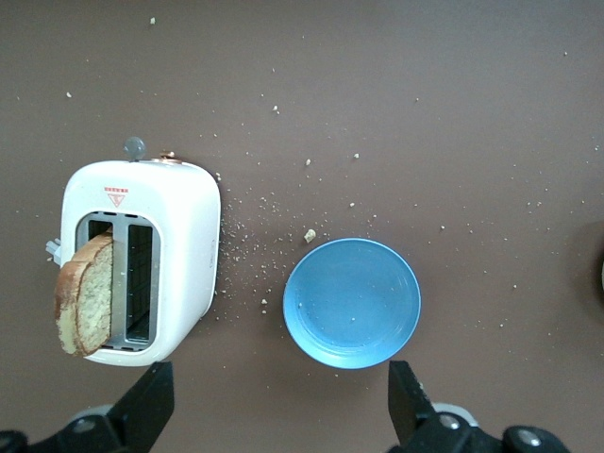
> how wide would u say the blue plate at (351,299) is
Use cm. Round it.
20 cm.
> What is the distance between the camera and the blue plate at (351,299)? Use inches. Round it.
21 in.
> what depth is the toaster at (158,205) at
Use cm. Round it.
36 cm.
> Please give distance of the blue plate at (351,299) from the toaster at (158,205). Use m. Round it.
0.31 m.
